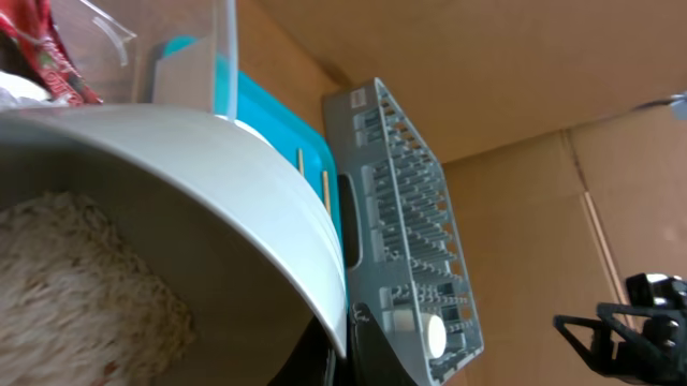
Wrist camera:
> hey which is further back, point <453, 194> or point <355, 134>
point <453, 194>
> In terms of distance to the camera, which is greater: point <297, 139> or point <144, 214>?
point <297, 139>
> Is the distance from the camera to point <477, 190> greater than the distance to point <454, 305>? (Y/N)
Y
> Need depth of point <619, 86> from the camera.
about 0.839 m
